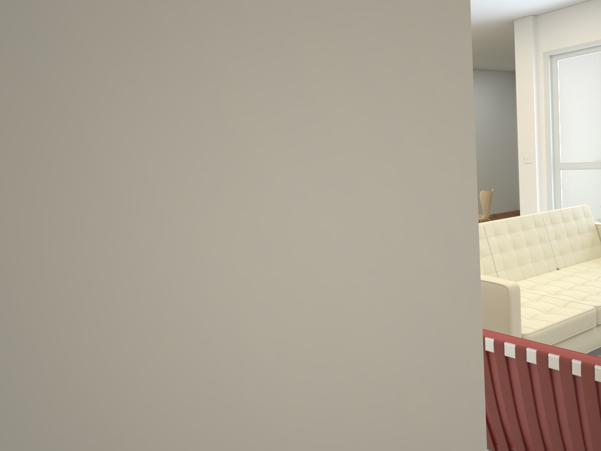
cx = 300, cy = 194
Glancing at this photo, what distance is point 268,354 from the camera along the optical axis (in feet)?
1.36

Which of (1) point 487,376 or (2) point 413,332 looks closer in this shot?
(2) point 413,332

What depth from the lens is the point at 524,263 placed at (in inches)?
165

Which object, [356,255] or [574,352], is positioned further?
[574,352]

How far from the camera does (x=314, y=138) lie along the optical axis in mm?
433

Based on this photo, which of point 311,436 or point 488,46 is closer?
point 311,436

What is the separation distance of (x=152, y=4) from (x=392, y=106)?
0.75 feet

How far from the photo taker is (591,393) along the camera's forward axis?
1.65 m

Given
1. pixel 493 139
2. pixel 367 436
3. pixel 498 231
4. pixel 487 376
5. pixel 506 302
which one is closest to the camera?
pixel 367 436

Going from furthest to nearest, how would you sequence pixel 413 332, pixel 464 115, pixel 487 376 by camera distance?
1. pixel 487 376
2. pixel 464 115
3. pixel 413 332

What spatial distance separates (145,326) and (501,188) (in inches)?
471

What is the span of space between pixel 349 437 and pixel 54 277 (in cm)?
29

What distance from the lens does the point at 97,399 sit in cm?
34

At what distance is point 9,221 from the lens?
312mm

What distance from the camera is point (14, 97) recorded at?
1.02 feet

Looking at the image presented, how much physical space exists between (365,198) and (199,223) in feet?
0.52

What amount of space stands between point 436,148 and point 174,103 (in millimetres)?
269

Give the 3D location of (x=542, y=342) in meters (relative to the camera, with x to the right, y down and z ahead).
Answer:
(1.41, 0.86, 3.03)

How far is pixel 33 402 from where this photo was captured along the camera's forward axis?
322mm

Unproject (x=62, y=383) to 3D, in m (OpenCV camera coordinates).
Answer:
(-0.15, 0.12, 0.33)

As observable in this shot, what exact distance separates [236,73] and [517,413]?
197 centimetres

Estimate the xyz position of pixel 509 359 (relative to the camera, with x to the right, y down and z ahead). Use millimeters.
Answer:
(752, 592, 1874)

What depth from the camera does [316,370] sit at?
44 centimetres
